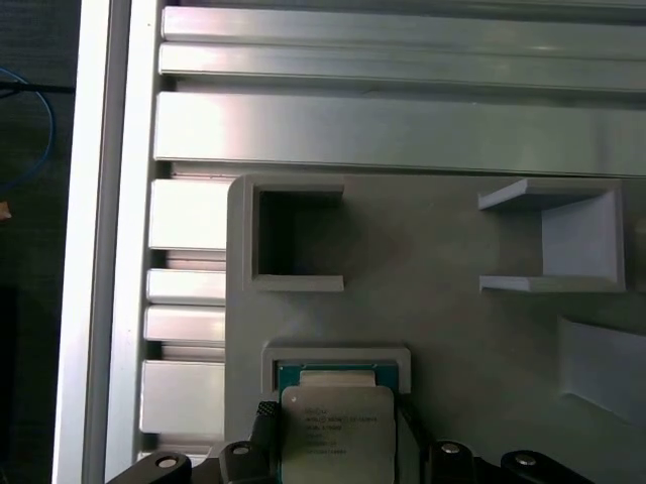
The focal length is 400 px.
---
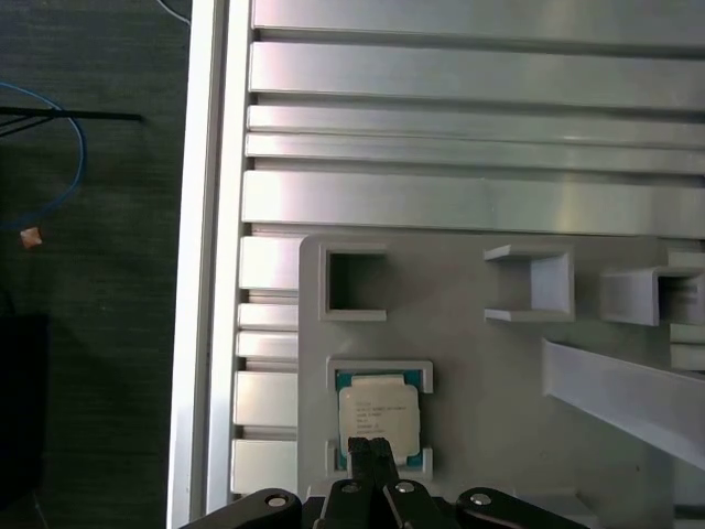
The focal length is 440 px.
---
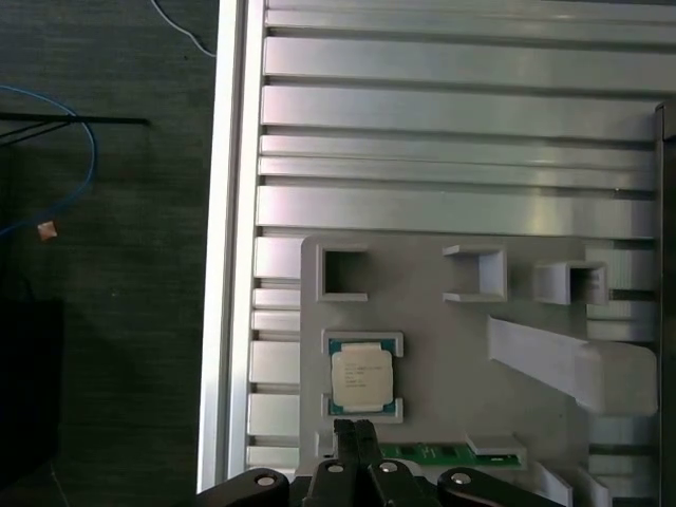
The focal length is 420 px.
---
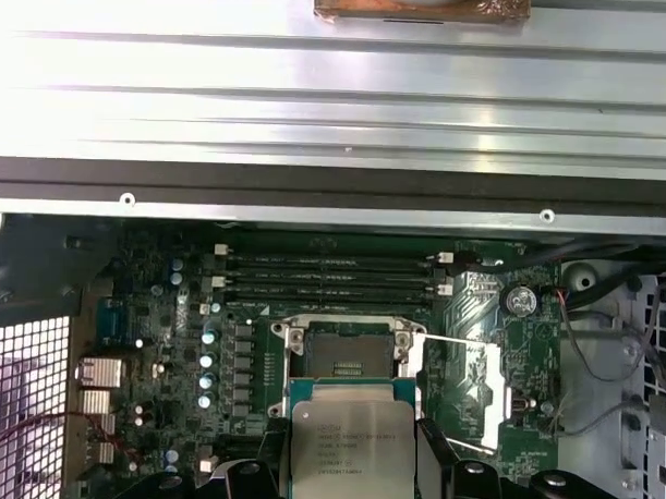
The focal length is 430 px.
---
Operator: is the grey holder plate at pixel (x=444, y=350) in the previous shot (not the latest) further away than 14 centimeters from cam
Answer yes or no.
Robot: yes
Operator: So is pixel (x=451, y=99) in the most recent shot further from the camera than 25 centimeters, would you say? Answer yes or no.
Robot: yes
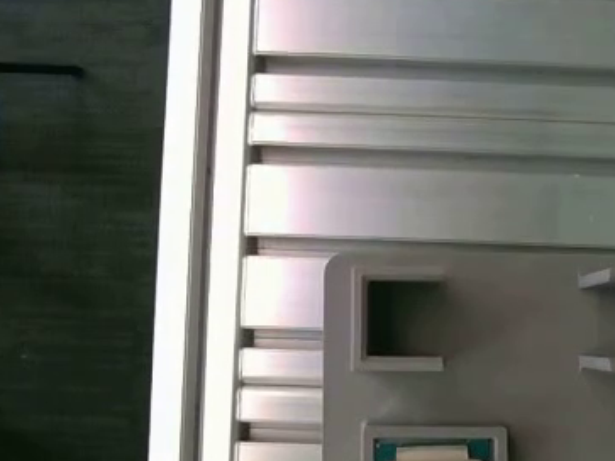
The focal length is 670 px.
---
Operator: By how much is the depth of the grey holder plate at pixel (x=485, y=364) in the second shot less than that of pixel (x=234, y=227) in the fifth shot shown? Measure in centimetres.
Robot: 4.6 centimeters
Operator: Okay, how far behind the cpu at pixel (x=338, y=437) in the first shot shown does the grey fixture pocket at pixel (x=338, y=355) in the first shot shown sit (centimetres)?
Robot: approximately 2.1 centimeters
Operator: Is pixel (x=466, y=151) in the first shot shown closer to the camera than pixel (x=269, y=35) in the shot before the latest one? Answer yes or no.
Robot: yes
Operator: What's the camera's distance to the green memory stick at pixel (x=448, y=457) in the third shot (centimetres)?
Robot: approximately 29.2 centimeters
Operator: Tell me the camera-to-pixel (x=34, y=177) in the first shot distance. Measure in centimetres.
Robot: approximately 103.3 centimeters
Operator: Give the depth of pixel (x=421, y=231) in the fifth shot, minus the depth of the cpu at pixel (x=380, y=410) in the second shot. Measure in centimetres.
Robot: 5.3 centimeters
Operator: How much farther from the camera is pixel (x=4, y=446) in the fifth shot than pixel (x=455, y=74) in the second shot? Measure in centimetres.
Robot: 90.6 centimeters
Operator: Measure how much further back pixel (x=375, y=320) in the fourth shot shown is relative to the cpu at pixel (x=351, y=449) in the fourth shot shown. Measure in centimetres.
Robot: approximately 14.1 centimeters
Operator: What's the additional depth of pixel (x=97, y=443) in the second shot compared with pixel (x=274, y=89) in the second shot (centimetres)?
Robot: approximately 82.2 centimeters
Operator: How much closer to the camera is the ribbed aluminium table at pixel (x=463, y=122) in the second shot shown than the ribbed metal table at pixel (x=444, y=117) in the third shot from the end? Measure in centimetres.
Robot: 6.3 centimeters
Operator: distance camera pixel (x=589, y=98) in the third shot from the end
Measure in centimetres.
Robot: approximately 32.8 centimeters
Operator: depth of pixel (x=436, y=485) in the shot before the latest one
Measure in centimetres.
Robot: approximately 11.3 centimeters
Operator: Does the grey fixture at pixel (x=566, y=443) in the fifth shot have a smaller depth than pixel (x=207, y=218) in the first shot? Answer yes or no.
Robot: no
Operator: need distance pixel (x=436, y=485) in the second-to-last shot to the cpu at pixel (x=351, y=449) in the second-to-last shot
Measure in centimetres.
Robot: approximately 3.8 centimeters
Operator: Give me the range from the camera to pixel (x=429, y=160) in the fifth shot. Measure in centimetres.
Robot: approximately 29.2 centimeters
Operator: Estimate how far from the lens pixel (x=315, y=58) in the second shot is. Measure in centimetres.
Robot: approximately 26.3 centimeters
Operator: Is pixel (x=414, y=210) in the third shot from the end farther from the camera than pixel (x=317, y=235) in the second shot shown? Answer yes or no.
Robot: yes
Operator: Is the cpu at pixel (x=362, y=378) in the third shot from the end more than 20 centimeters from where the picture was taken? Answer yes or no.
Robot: yes
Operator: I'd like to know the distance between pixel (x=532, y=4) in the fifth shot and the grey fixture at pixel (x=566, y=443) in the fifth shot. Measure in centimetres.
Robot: approximately 19.1 centimeters
